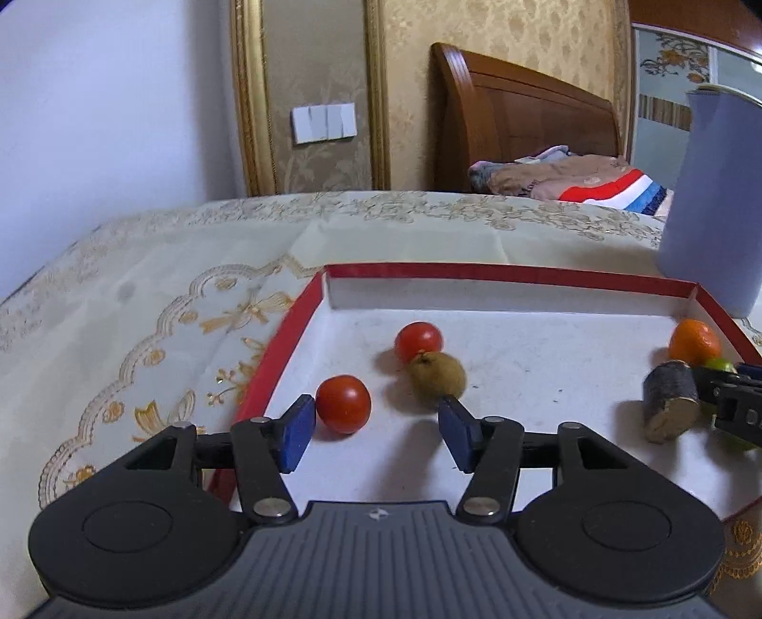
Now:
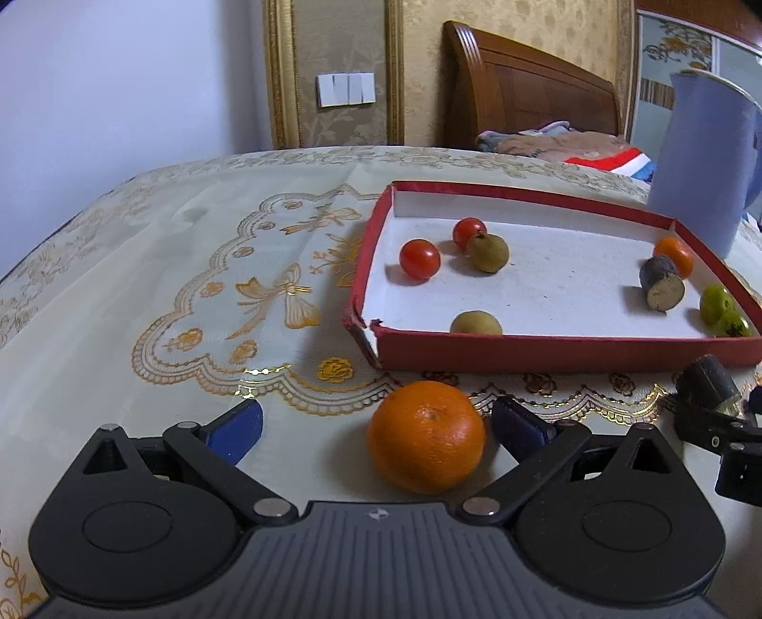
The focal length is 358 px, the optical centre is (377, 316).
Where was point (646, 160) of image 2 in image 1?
[649, 181]
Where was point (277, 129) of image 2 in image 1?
[249, 170]
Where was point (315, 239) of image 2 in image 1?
[225, 347]
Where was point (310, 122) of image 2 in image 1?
[285, 161]
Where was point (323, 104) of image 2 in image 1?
[298, 140]
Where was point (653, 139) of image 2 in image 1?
[653, 156]
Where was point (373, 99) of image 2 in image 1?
[354, 132]
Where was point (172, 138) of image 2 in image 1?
[141, 181]
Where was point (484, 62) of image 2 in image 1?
[475, 86]
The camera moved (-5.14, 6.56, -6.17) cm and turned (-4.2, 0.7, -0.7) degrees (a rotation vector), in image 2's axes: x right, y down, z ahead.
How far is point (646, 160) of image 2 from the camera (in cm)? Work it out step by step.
In image 1: (649, 181)
Lens distortion: too large to triangulate
Estimated depth: about 139.4 cm
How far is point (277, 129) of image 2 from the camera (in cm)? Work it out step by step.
In image 1: (249, 170)
Lens distortion: too large to triangulate
Estimated depth: about 75.8 cm
